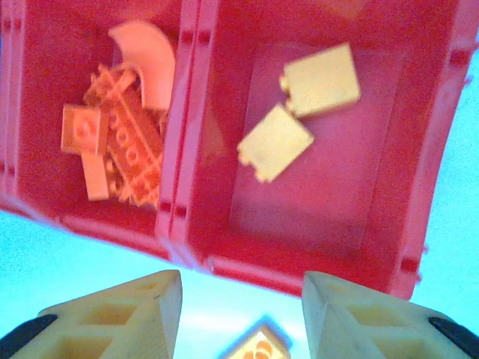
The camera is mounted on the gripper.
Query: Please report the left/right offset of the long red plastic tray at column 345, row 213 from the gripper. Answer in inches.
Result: Right: 2.8 inches
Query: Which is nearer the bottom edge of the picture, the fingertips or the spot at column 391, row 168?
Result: The fingertips
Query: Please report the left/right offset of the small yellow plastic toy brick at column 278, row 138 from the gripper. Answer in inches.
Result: Right: 0.9 inches
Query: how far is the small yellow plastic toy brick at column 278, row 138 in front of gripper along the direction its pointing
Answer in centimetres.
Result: 10.4 centimetres
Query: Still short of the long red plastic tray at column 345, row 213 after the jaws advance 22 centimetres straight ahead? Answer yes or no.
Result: No
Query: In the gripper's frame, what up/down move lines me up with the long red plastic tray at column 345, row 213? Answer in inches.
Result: Down: 1.6 inches
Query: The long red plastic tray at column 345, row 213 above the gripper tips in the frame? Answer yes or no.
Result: Yes
